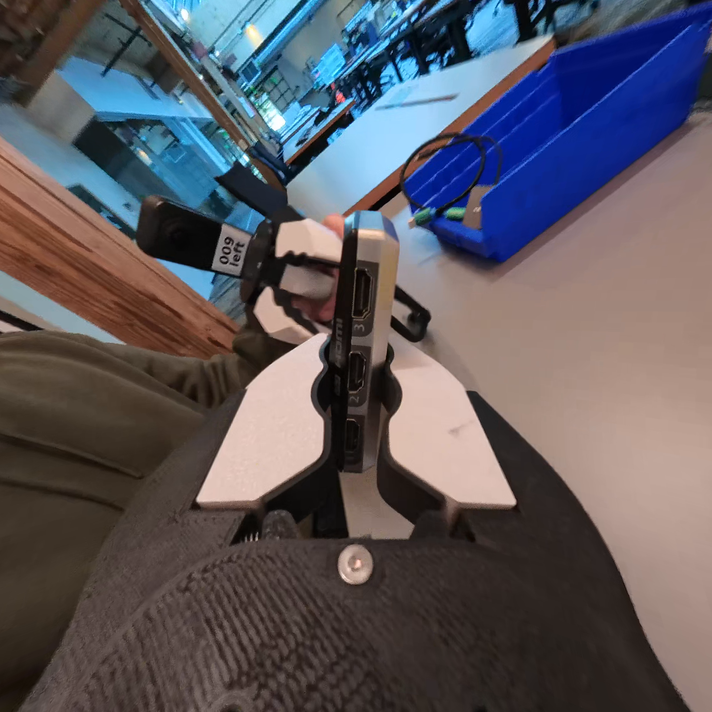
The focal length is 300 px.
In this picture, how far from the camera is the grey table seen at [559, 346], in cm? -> approximately 28.9 cm
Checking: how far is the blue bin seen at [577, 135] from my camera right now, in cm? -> approximately 31.6 cm
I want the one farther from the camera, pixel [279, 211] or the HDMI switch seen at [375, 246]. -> pixel [279, 211]
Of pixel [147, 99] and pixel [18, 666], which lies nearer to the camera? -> pixel [18, 666]
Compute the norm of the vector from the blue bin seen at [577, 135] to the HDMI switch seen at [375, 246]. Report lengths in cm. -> approximately 38.1 cm
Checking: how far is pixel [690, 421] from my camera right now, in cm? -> approximately 20.5 cm
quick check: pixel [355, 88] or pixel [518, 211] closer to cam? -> pixel [518, 211]
